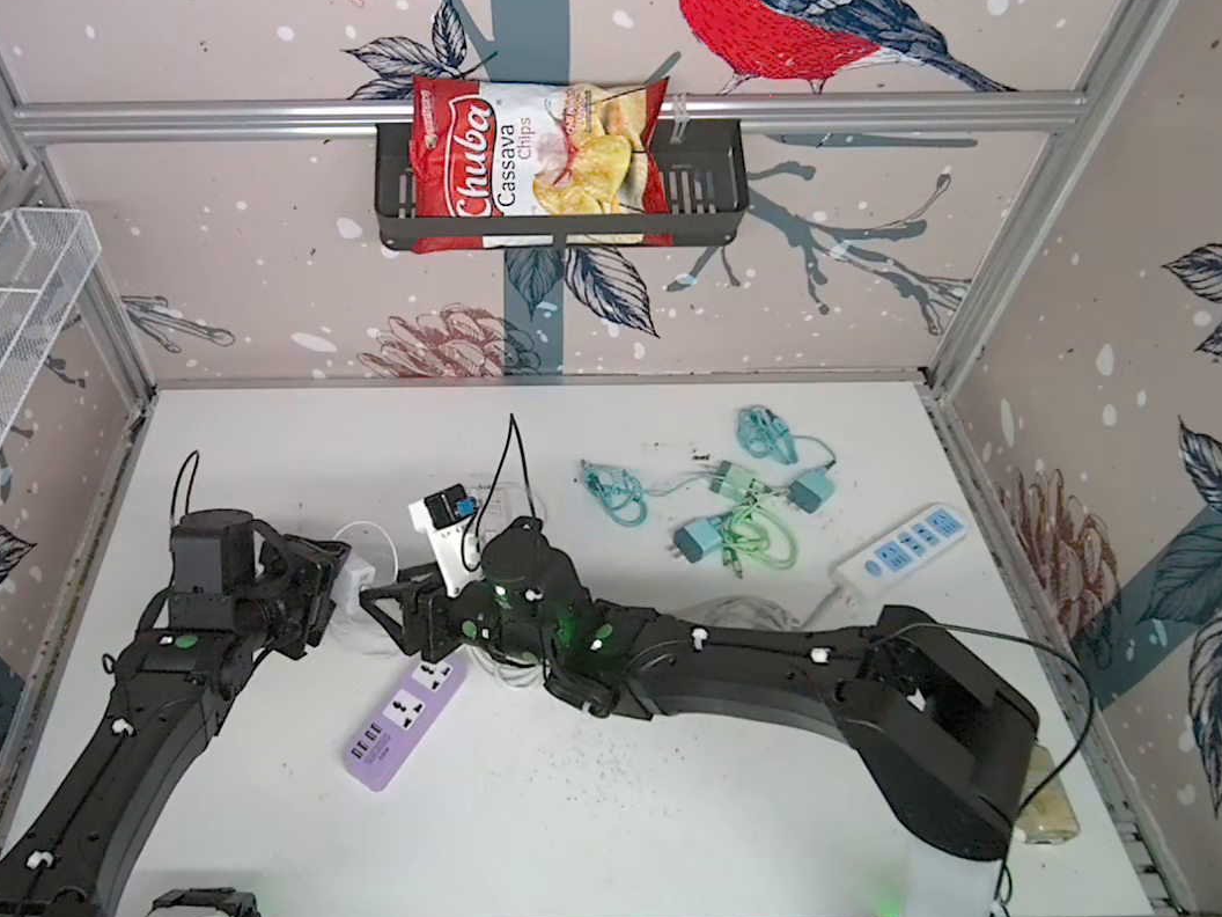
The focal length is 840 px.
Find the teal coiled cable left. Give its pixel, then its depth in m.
(618, 490), 1.108 m
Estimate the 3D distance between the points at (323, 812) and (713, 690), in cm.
46.5
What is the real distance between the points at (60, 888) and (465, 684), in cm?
54.2
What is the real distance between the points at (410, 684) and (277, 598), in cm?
23.8
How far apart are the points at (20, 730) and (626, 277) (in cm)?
94.1
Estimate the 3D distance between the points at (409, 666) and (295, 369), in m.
0.539
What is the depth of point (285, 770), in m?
0.878
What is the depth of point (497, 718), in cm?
91.3
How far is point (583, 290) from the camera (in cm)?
119.8
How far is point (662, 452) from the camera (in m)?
1.167
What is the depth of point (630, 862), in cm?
83.7
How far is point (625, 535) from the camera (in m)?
1.066
